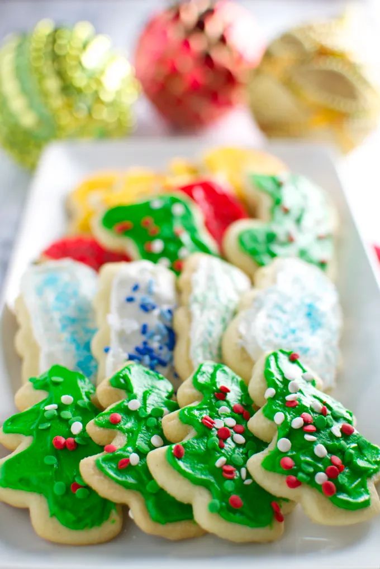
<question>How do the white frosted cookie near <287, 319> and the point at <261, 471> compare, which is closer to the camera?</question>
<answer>The point at <261, 471>.</answer>
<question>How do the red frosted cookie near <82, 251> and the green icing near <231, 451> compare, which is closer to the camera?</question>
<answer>The green icing.</answer>
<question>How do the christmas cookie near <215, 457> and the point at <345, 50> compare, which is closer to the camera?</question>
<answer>The christmas cookie near <215, 457>.</answer>
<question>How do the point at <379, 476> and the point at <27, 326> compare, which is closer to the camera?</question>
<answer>The point at <379, 476>.</answer>
